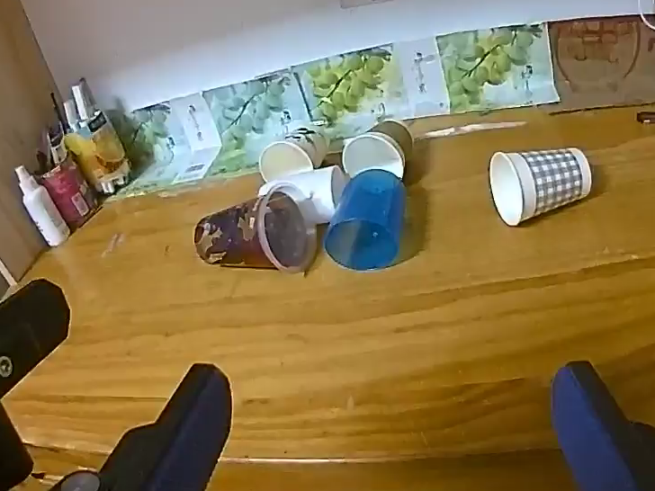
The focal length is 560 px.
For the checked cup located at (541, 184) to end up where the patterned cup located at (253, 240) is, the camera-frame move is 27 centimeters left, 5 centimeters down and 2 centimeters forward.
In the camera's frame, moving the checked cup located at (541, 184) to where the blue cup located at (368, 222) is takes 16 centimeters left, 4 centimeters down and 2 centimeters forward.
